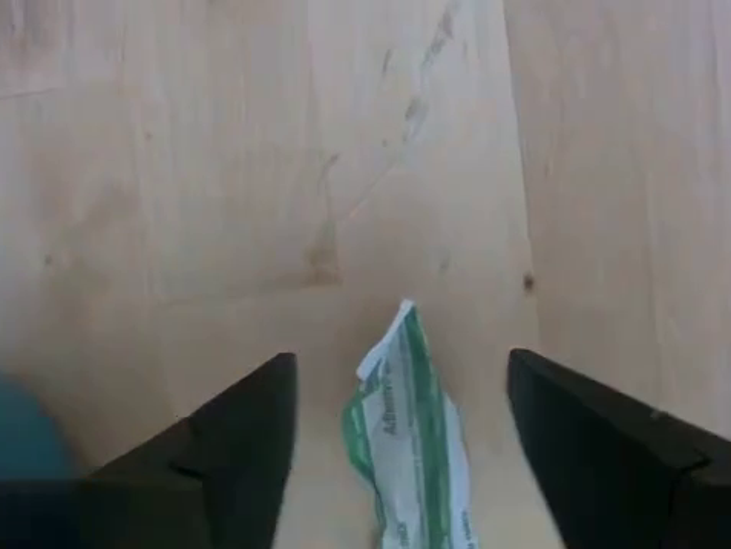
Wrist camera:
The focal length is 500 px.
<question>Looking at the wrist camera feed, what's the up/down separation between the green-printed bandage packet and the gripper's pointing line?</question>
<answer>down 1.8cm</answer>
<question>Estimate depth: the green-printed bandage packet.</question>
<answer>roughly 11.8cm</answer>
